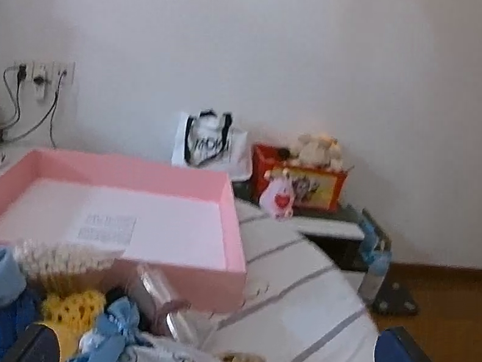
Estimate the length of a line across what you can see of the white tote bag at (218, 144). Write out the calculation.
Actual size ≈ 27.9 cm
Opposite edges: (175, 136), (250, 151)
Apparent size = √((250 - 175)² + (151 - 136)²) = 76 px
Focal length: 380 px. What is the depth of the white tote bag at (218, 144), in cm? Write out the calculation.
Distance = focal length · actual size / apparent size = 380 · 27.9 / 76 = 139.5 cm
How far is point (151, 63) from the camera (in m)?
1.312
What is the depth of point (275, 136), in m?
1.488
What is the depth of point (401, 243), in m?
1.799
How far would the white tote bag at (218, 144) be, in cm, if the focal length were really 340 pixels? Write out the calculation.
Distance = focal length · actual size / apparent size = 340 · 27.9 / 76 = 124.8 cm
